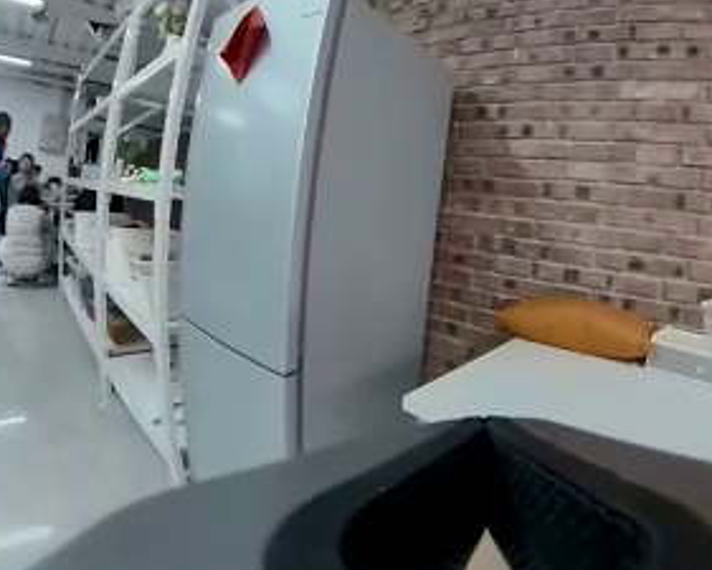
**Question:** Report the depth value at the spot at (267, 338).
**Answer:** From the viewpoint of this photo, the spot at (267, 338) is 82.0 cm away.

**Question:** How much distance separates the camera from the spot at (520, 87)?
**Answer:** The spot at (520, 87) lies at roughly 96.2 cm from the camera.

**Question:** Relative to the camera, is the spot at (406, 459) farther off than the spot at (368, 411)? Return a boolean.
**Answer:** false

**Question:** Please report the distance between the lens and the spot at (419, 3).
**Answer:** The estimated depth of the spot at (419, 3) from the camera is 120.1 cm.

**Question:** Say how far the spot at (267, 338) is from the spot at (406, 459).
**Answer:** distance from the spot at (267, 338) to the spot at (406, 459) is roughly 76.1 cm

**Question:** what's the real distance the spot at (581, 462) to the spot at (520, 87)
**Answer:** Straight-line distance, the spot at (581, 462) to the spot at (520, 87): 116.8 cm.

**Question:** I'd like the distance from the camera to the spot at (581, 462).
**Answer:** The spot at (581, 462) sits 7.3 cm from the camera.

